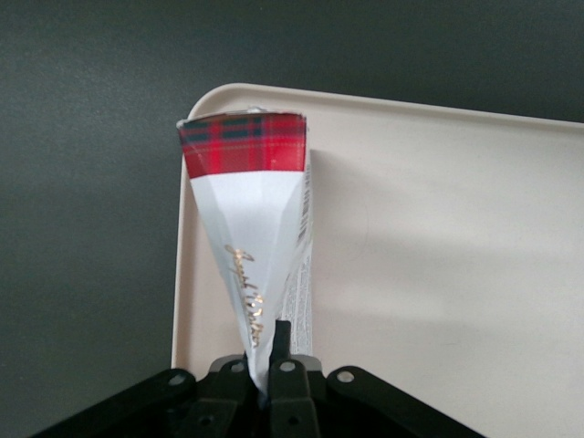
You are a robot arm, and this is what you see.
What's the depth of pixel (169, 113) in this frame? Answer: about 8.9 in
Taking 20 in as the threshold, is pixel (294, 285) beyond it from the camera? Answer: no
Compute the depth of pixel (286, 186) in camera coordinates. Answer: about 4.3 in
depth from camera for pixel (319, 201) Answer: about 9.3 in
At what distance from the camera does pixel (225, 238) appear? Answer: about 4.3 in
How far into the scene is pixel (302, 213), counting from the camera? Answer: about 4.5 in
